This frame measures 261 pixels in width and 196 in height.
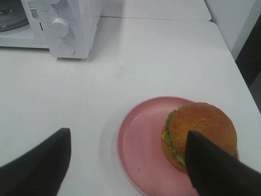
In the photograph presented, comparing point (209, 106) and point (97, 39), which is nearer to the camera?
point (209, 106)

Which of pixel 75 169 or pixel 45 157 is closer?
pixel 45 157

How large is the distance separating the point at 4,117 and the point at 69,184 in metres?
0.201

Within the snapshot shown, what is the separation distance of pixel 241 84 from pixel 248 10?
0.582ft

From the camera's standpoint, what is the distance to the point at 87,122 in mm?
411

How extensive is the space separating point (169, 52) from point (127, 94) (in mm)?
190

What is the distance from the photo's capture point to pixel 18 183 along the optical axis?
2.51 inches

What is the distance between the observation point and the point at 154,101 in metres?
0.426

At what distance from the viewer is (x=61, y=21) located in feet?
1.407

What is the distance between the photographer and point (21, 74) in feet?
1.625

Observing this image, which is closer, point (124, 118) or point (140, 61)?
point (124, 118)

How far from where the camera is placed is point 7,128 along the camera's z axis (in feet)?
1.316

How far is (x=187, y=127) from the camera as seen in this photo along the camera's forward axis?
30.7 cm

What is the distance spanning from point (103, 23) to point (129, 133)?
39.8 centimetres

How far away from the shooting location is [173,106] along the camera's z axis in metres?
0.431

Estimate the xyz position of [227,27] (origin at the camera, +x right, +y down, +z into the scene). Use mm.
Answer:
(277, -180, 591)

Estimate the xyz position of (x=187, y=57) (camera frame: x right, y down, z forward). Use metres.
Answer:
(0.153, -0.088, 0.550)
